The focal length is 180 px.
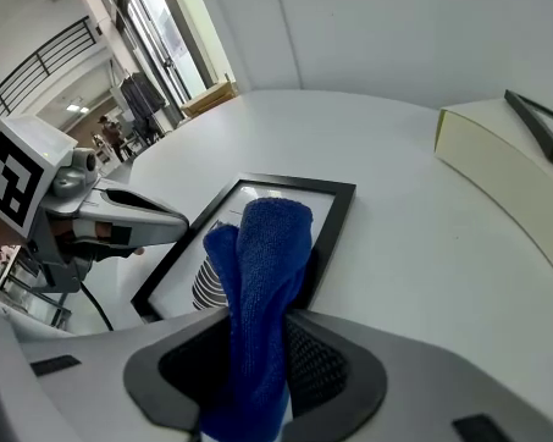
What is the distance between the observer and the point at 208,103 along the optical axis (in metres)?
0.771

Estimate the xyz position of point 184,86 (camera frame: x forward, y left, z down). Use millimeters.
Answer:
(1710, 1043, -1589)

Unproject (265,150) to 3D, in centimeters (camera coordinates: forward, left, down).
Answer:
(28.7, 1.7, -11.3)

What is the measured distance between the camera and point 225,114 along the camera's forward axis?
1.815 feet

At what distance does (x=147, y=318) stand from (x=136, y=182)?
1.288 feet

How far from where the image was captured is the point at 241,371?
0.261 ft

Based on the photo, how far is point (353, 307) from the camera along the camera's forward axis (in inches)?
4.51

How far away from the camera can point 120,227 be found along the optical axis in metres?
0.128

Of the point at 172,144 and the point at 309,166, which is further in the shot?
the point at 172,144

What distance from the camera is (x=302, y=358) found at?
0.253ft

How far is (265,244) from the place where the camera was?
10.4cm

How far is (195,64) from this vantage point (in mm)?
1202

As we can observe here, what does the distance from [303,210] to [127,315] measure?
0.687ft

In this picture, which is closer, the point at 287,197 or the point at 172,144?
the point at 287,197

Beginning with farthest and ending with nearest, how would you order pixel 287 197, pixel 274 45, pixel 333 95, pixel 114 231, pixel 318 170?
pixel 274 45
pixel 333 95
pixel 318 170
pixel 287 197
pixel 114 231

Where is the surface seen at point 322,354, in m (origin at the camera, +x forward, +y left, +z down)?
(0.065, -0.020, 0.054)

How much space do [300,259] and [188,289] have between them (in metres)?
0.108

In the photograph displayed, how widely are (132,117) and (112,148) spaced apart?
3.288ft

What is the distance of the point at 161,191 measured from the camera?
0.988 feet

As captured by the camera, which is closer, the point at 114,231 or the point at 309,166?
the point at 114,231

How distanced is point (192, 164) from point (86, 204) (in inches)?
9.72

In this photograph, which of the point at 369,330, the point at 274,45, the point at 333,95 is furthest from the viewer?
the point at 274,45

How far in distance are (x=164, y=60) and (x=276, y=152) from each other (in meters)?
2.454
